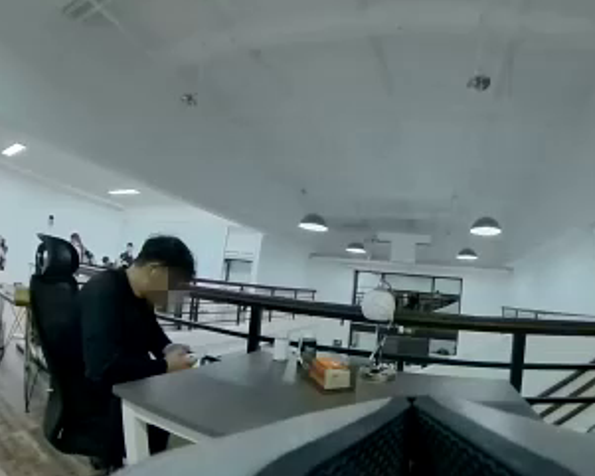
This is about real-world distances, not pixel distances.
distance from the point at 206,376 to the point at 560,153 is roughly 4.8 m
The point at 560,153 lies at roughly 3.1 m from the camera.
The distance between the lens and the point at 161,352 is 1.4 m.
Comparing the point at 180,407 and the point at 170,99, the smaller distance from the camera belongs to the point at 180,407.
For the point at 285,346 versus the point at 562,145, the deeper object is the point at 562,145.
Relative to the camera, the point at 206,376 sits at a depth of 1.0 m.
From the point at 285,346 to the point at 161,352 it is 0.6 m.
